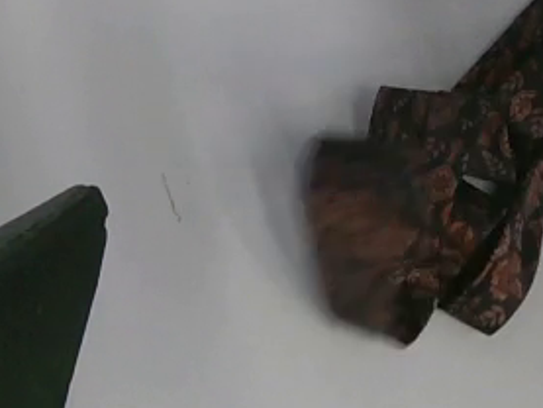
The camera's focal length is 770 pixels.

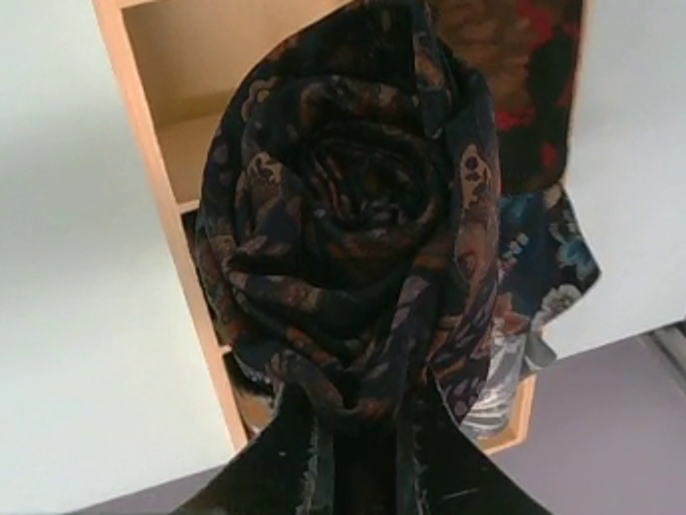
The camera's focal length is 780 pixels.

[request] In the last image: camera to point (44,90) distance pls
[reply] Around 286 mm
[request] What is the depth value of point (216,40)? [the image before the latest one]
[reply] Around 406 mm
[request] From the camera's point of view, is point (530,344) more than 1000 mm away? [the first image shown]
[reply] No
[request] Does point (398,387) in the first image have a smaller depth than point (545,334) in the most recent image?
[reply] Yes
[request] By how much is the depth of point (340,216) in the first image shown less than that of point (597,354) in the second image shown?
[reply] 112 mm
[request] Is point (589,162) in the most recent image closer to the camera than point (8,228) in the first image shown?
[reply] No
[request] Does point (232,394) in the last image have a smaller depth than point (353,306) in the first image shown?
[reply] Yes
